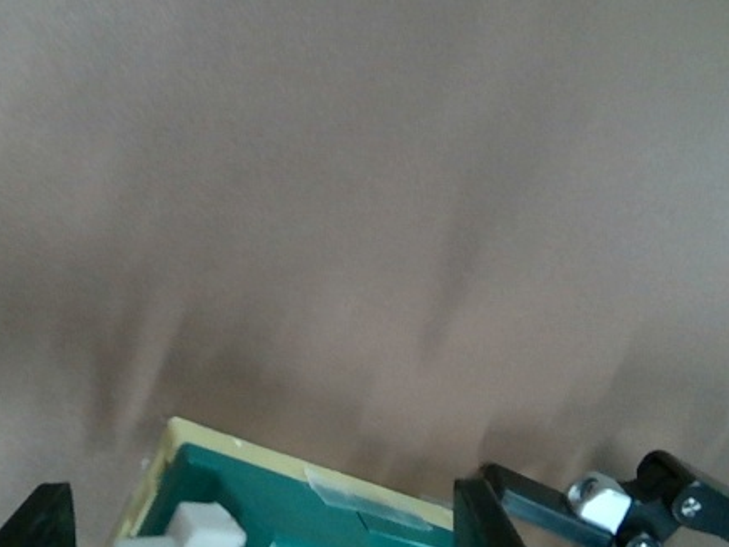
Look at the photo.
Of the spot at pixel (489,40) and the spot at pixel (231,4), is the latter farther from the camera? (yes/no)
No.
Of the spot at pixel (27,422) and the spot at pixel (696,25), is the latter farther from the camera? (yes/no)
Yes.
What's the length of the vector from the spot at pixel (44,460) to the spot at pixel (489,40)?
17.2cm.
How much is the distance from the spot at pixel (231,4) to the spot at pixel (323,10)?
2.5cm.
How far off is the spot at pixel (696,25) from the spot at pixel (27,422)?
24.0cm.
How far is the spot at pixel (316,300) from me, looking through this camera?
18.9cm.
